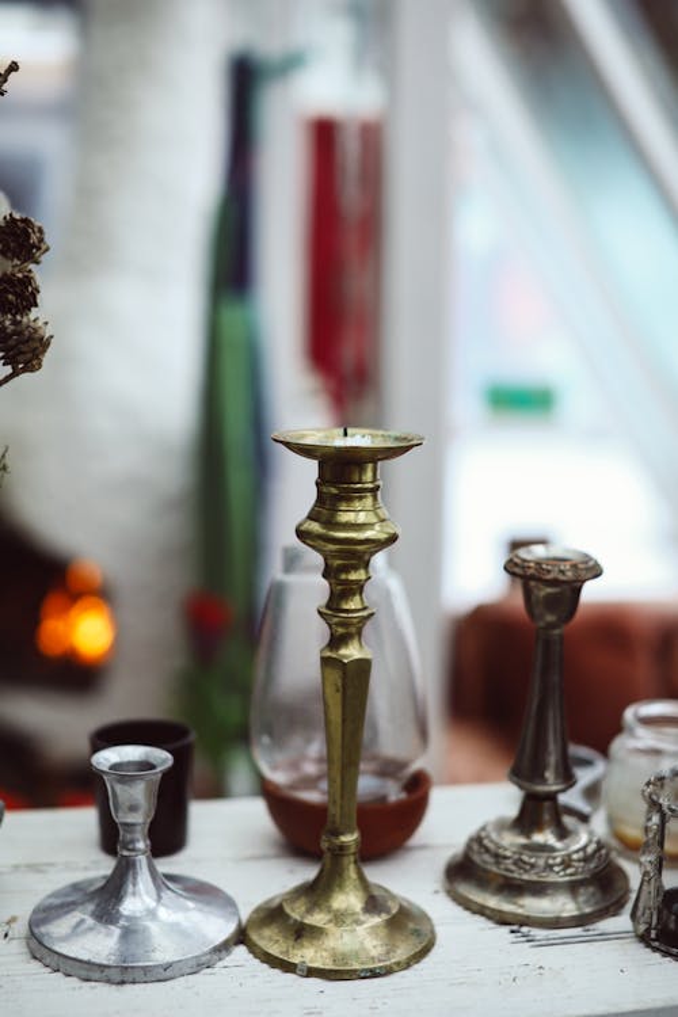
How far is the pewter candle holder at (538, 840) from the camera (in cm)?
87.5
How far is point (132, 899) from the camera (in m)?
0.79
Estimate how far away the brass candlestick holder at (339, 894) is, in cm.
79.2
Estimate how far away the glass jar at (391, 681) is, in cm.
93.9
